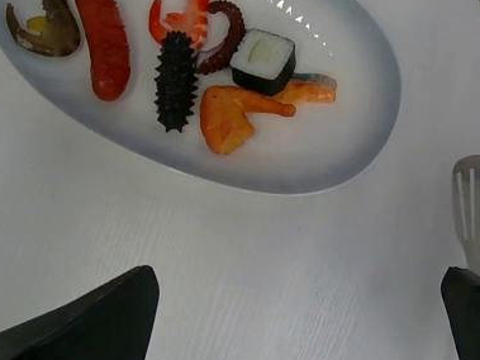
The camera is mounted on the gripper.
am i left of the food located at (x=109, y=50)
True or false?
False.
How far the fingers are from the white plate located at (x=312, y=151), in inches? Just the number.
10.2
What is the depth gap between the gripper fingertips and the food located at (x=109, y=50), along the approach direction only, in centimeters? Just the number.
24.1
